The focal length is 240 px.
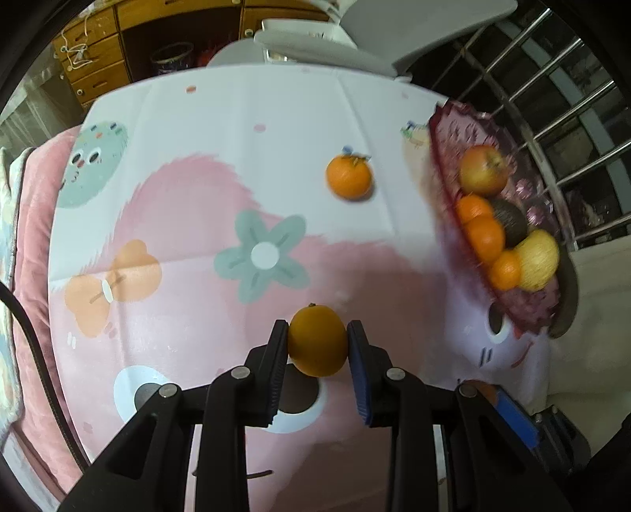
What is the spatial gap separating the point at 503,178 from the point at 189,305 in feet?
1.10

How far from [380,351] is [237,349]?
0.11 meters

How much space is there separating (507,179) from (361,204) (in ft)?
0.62

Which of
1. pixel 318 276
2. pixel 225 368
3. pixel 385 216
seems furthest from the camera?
pixel 385 216

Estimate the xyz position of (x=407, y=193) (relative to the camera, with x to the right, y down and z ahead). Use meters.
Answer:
(0.097, -0.076, 0.230)

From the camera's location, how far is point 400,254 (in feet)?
0.69

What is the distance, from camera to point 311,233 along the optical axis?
0.20 m

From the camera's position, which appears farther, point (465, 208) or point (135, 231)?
point (465, 208)

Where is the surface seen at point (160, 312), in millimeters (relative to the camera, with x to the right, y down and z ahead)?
(-115, 34, 154)

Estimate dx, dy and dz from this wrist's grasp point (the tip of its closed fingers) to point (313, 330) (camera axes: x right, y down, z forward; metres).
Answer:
(0.000, -0.006, -0.022)

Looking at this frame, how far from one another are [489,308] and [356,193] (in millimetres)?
208

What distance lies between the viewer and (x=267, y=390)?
0.239ft

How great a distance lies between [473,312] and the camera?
0.22 m

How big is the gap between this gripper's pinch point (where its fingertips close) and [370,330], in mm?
77

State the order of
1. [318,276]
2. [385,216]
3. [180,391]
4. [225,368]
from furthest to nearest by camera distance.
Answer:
[385,216]
[318,276]
[225,368]
[180,391]

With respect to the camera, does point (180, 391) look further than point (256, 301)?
No

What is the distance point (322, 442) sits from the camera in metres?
0.16

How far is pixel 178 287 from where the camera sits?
6.36 inches

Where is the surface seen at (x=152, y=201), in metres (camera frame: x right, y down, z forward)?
(-0.138, -0.056, 0.168)

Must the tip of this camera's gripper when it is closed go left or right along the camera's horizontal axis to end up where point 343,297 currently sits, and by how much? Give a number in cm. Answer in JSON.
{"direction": "right", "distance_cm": 2.4}

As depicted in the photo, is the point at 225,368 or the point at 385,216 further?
the point at 385,216

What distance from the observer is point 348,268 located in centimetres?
19.7

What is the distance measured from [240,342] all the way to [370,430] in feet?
0.44

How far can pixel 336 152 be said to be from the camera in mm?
220

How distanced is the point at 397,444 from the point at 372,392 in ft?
0.07

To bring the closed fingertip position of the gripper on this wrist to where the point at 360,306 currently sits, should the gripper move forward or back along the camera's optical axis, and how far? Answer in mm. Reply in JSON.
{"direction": "forward", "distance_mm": 62}

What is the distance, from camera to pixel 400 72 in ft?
1.21
